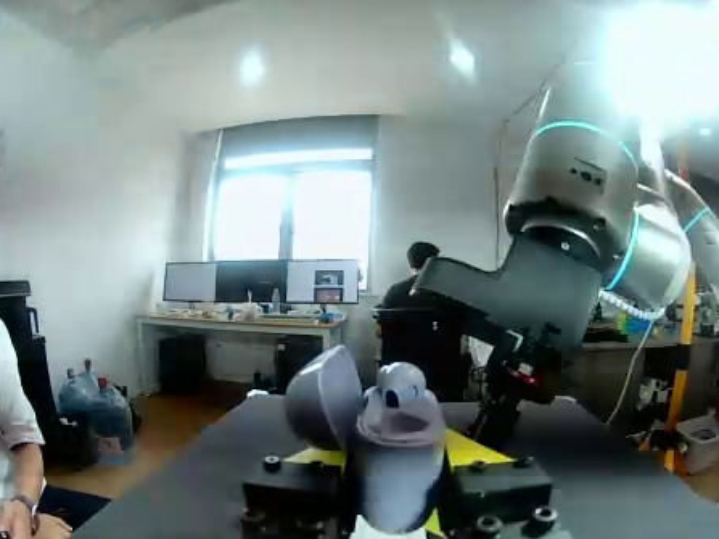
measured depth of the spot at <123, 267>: 229.1cm.
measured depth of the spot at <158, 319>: 230.4cm.
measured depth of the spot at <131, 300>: 238.3cm.
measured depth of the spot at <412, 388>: 9.3cm.
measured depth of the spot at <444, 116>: 276.2cm.
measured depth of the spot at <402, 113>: 279.6cm.
